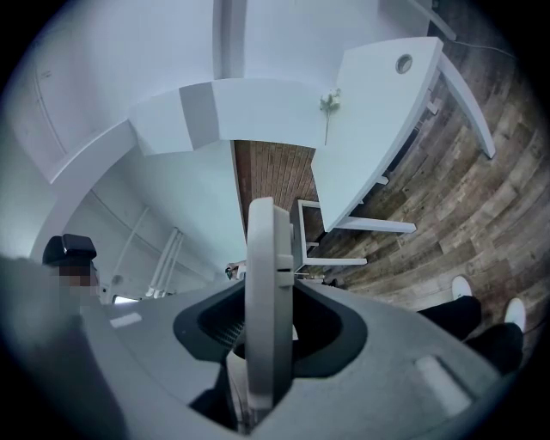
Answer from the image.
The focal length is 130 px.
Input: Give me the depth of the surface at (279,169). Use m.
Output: approx. 1.29 m
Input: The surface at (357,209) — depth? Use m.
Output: approx. 1.45 m
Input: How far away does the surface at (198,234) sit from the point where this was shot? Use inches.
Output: approx. 91 in
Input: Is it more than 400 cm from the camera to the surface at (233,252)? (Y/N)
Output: N
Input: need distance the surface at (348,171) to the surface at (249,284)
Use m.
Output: approx. 0.56 m
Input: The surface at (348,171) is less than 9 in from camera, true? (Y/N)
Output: N
